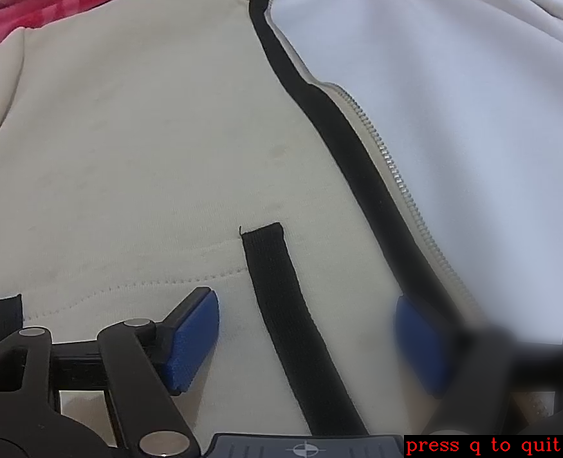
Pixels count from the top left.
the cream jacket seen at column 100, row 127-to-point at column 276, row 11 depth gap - 7.9 cm
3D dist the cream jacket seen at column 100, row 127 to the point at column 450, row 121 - 16.8 cm
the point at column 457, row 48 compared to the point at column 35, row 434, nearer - The point at column 35, row 434
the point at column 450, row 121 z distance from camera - 20.6 cm
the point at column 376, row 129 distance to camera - 21.1 cm
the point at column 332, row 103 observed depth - 22.2 cm
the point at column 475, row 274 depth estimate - 15.8 cm
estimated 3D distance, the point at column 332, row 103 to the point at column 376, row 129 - 2.6 cm
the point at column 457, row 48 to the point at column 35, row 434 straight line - 25.3 cm
